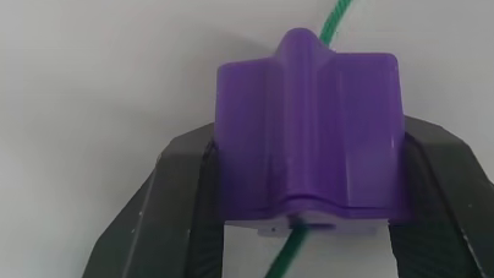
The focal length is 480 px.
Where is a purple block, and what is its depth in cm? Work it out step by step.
Location: (307, 140)
Opposite edges: (215, 127), (402, 127)
Apparent size = 402 - 215 = 187 px
Real size ≈ 3.1 cm
Distance from the camera = focal length × real size / apparent size = 480 × 3.1 / 187 = 8.0 cm
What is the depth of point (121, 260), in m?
0.061
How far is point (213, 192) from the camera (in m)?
0.074
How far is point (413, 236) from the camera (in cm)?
7.5
